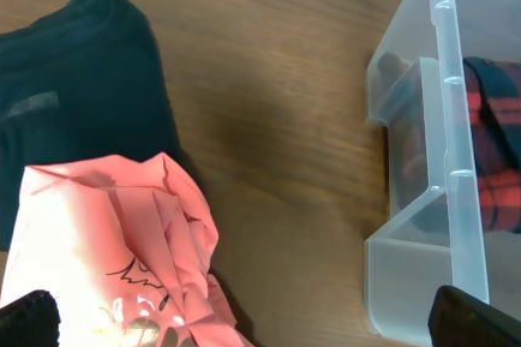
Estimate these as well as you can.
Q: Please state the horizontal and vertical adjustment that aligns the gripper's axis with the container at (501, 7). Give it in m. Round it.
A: 0.18 right / 0.06 up
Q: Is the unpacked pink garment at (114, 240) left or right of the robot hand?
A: left
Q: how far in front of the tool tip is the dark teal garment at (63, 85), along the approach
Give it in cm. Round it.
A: 20
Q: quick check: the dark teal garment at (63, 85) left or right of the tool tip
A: left
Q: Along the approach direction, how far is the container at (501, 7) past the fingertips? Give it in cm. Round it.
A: 22
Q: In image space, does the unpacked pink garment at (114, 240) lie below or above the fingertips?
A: above
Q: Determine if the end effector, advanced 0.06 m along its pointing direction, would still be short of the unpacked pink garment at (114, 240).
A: yes
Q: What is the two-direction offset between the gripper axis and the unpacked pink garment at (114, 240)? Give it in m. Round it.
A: 0.06 left / 0.05 down
